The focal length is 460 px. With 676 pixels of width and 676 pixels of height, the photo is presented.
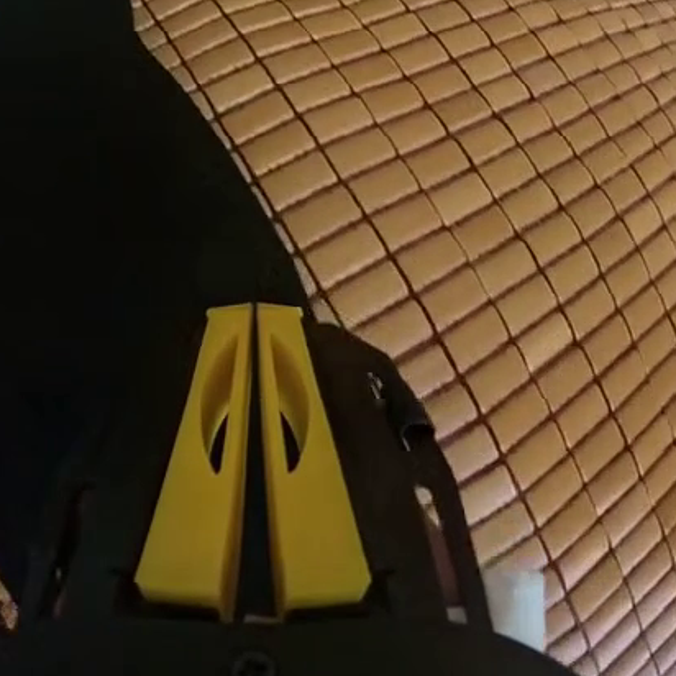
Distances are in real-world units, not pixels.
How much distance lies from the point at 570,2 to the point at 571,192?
18.1 centimetres

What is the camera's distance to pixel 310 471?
2.99 inches

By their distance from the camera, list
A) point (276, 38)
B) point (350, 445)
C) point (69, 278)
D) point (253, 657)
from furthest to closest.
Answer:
point (276, 38), point (69, 278), point (350, 445), point (253, 657)

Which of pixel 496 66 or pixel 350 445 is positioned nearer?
pixel 350 445

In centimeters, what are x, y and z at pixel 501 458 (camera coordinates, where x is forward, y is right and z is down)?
(21.7, 8.1, 5.9)

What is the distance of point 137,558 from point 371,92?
25.2cm

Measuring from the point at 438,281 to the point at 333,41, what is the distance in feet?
0.51

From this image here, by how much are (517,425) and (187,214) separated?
0.19 metres

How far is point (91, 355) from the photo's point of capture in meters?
0.19

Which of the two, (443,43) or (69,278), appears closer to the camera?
(69,278)

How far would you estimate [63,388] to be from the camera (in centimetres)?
18.8

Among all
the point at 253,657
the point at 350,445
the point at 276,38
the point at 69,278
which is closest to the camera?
the point at 253,657

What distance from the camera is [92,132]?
0.21 m

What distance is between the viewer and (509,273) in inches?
9.19

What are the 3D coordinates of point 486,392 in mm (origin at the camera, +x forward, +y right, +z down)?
(221, 73, 27)

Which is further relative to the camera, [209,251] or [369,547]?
[209,251]

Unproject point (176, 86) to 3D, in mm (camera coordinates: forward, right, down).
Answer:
(219, -86, -139)

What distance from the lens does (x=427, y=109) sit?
0.24 m

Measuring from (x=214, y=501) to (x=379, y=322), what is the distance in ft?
0.51

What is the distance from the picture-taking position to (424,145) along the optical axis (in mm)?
239

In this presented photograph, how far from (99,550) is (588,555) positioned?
0.817 feet

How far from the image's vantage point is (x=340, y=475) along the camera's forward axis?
0.248 feet

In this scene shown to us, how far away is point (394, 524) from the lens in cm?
6.9
